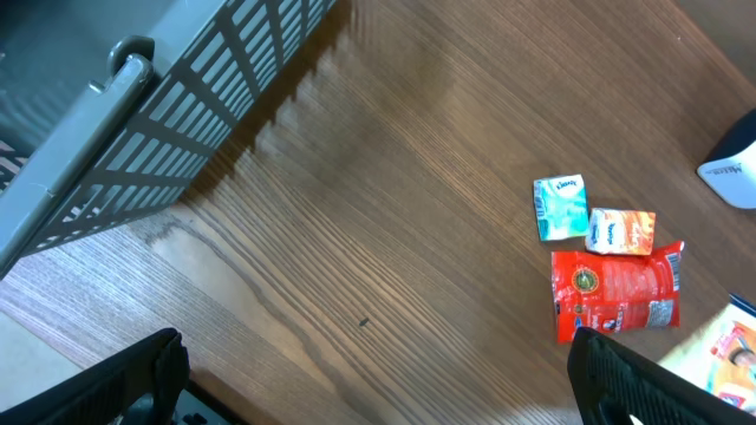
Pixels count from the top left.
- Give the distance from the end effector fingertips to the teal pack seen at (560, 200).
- 405 millimetres
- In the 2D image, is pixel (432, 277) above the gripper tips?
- yes
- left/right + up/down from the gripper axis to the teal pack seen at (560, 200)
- right 208 millimetres; down 106 millimetres
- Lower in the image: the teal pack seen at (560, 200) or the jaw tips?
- the jaw tips
